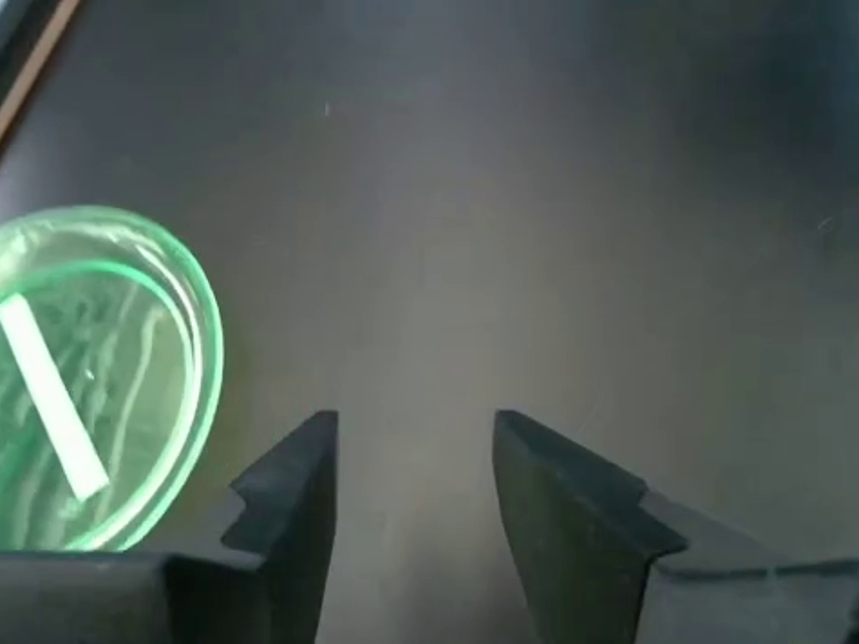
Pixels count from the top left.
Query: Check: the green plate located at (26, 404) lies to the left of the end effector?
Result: Yep.
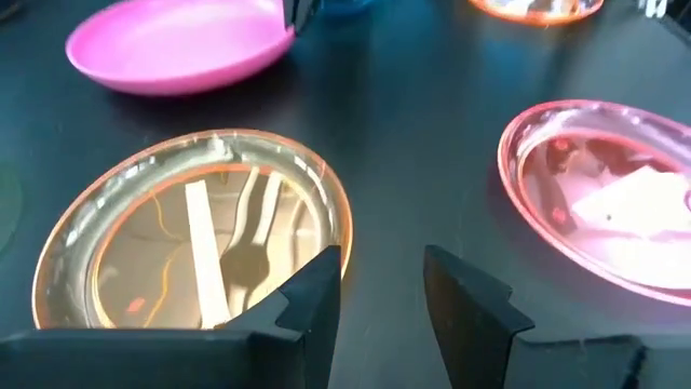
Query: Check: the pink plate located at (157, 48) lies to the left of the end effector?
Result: Yep.
